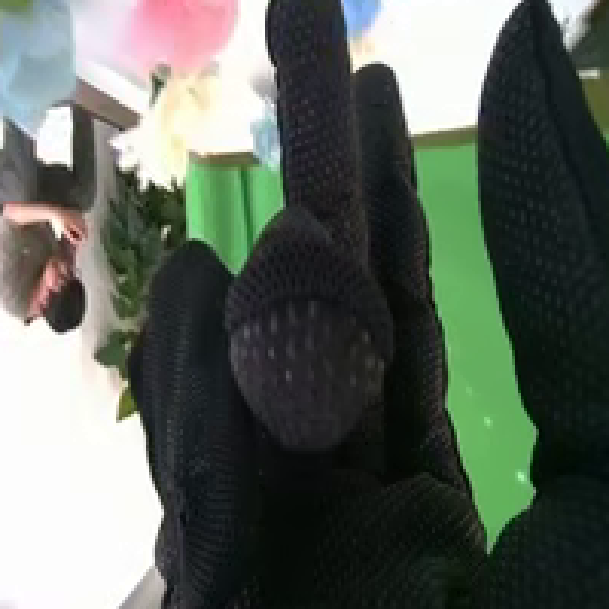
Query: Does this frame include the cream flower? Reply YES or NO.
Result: YES
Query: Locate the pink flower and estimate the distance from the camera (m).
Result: 187,10, 0.13m
